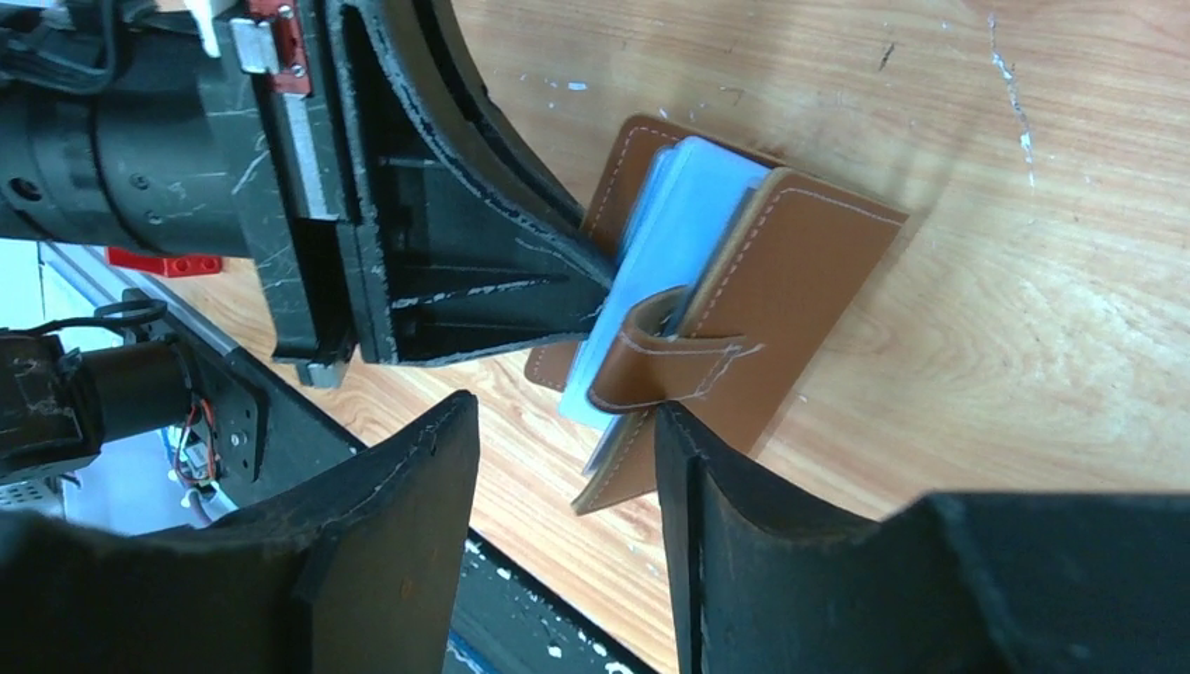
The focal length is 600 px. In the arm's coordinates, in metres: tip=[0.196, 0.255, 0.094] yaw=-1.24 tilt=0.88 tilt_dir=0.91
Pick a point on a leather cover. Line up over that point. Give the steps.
Leather cover: at (811, 238)
Where the gripper would land: (697, 351)
Offset right in the picture ≈ 0.048 m
Offset up in the picture ≈ 0.041 m
Picture right, in the arm's axes = (cos(yaw), sin(yaw)) = (cos(-1.24), sin(-1.24)) = (0.325, -0.946)
Picture up, in the arm's axes = (-sin(yaw), cos(yaw)) = (0.946, 0.325)
Move = offset right × picture right + offset up × picture up = 0.048 × (0.325, -0.946) + 0.041 × (0.946, 0.325) = (0.054, -0.032) m
New position = tip + move = (0.196, 0.255) + (0.054, -0.032) = (0.250, 0.223) m
Length of the move = √(0.054² + (-0.032)²) = 0.063 m
Lined up before the move (within 0.02 m)? 0.063 ≥ 0.02, so no
